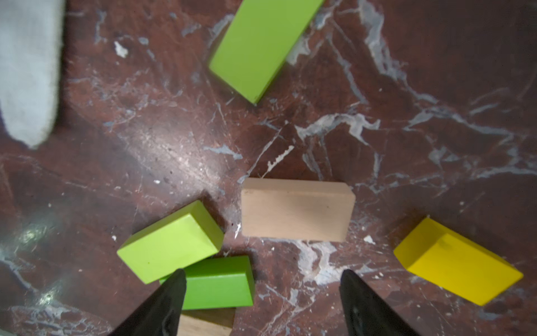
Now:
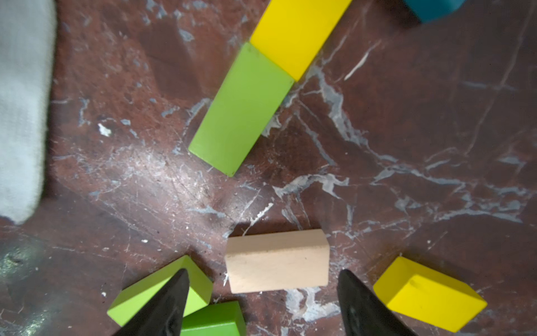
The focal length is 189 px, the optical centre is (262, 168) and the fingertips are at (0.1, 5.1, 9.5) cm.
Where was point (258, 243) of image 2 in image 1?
[277, 185]
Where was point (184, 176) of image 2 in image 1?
[201, 108]
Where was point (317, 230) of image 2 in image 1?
[339, 180]
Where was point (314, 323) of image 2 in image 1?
[326, 287]
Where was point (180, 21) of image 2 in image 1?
out of view
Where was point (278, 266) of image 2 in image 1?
[296, 212]
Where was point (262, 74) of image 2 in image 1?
out of view
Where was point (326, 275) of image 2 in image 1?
[344, 234]
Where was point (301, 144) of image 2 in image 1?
[330, 75]
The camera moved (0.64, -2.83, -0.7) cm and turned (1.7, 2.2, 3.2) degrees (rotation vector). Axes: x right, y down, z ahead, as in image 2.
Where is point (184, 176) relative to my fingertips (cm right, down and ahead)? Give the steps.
In image 1: (201, 108)
Lens distortion: small
With the camera's turn undone = (201, 108) rotated by (-1.7, -2.2, -3.2) degrees = (190, 117)
Shift in y = 117 - 176 = -59 px
Pixels from centre = 117 - 168 = -51 px
Depth = (focal length * move down - pixels from centre * move ahead) / shift = (189 * (-2.83) - (-51) * (-0.7)) / (-59) = (-534.87 - 35.7) / (-59) = -570.57 / (-59) = 9.7 cm
Right of the camera = (x - centre x) * depth / focal length = (184 - 262) * 9.7 / 189 = -4.0 cm
Down from the camera = (y - centre y) * depth / focal length = (176 - 168) * 9.7 / 189 = 0.4 cm
From the fingertips = (right, down, depth) - fingertips = (-4.0, 0.4, 9.7) - (0.1, 5.1, 9.5) = (-4.1, -4.7, 0.2) cm
Between the fingers? no
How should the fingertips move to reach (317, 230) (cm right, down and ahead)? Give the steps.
In image 1: (339, 180)
Lens distortion: small, but non-square pixels can throw off triangulation
Depth ~ 11.6 cm
Right of the camera ~ 3.4 cm
Down from the camera ~ 3.5 cm
From the fingertips = (right, down, depth) - fingertips = (3.4, 3.5, 11.6) - (0.1, 5.1, 9.5) = (3.3, -1.6, 2.1) cm
Between the fingers? no
